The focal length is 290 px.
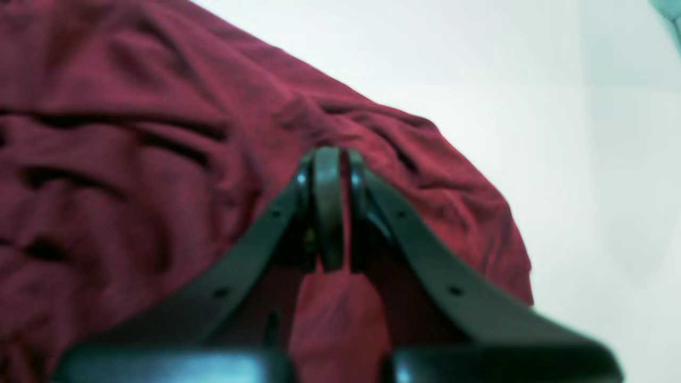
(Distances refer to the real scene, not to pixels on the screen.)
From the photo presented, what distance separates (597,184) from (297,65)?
0.749 feet

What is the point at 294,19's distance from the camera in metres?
0.195

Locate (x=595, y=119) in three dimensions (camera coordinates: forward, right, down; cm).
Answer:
(22.8, 20.1, -5.7)

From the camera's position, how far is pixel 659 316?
196 mm

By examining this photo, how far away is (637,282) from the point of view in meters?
0.199

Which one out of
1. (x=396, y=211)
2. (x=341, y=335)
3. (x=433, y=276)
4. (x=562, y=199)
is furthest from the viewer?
(x=562, y=199)

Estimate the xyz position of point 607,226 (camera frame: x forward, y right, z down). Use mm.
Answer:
(205, 189, 24)

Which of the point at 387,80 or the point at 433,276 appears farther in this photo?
the point at 387,80

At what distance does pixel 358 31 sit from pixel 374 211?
6.52 inches

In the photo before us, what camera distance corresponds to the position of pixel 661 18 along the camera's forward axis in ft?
0.927

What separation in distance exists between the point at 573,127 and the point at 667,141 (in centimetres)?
9.8

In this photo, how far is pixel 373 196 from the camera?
90mm

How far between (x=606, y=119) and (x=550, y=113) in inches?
2.16

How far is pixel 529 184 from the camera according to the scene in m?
0.200

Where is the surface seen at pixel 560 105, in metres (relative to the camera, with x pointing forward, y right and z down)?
(0.224, 0.170, -0.067)

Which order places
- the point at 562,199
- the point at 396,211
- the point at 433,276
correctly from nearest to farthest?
the point at 433,276
the point at 396,211
the point at 562,199

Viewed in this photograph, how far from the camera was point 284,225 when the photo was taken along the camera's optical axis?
0.259ft

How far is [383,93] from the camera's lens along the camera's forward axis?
0.195 meters

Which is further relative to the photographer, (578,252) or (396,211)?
(578,252)

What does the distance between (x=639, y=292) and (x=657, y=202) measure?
7.5cm

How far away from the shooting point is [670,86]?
10.20 inches

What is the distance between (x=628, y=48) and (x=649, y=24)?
0.052 m
